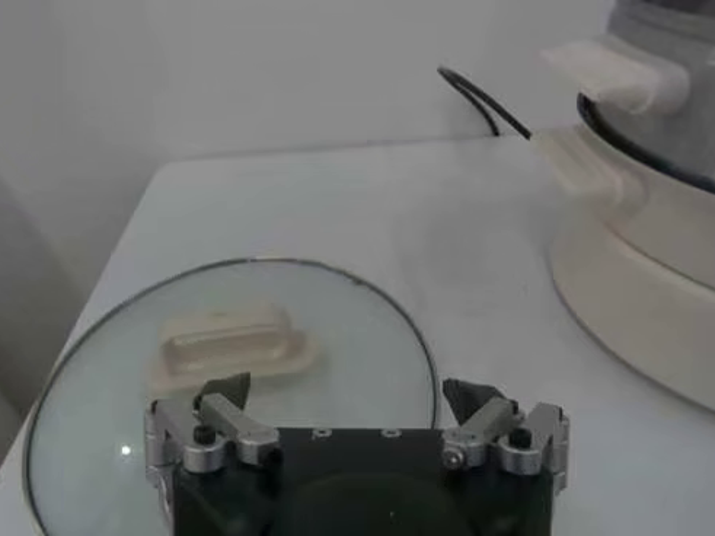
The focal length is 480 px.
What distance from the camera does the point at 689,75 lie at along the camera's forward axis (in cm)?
25.6

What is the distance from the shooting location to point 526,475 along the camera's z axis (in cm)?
15.2

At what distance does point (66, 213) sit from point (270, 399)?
48.3 centimetres

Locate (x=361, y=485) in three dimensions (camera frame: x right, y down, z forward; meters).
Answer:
(0.001, 0.061, 0.135)

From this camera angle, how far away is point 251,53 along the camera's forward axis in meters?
0.551

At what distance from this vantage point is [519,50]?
59.5cm

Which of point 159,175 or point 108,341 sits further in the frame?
point 159,175

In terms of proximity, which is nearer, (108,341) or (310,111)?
(108,341)

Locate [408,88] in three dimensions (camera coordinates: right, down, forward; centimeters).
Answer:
(6.2, -22.3, 60.1)

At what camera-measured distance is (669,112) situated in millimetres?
266

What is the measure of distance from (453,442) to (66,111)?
605mm

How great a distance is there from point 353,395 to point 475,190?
30.9 cm

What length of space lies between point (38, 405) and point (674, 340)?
43.6 cm

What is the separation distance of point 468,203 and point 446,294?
0.149 meters

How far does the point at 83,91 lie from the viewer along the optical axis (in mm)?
545

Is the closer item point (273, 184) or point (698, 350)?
point (698, 350)

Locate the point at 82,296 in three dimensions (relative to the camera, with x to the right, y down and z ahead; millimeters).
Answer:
(-431, 45, 717)

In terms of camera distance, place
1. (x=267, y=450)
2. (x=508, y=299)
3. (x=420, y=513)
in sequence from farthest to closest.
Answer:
(x=508, y=299), (x=267, y=450), (x=420, y=513)

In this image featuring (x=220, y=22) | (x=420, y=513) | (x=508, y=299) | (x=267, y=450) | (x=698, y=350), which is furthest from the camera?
(x=220, y=22)

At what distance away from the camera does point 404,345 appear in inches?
14.54

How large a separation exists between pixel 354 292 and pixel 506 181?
25.8 cm

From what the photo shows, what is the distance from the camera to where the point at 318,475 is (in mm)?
141

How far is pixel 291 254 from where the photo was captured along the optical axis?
46.5 centimetres
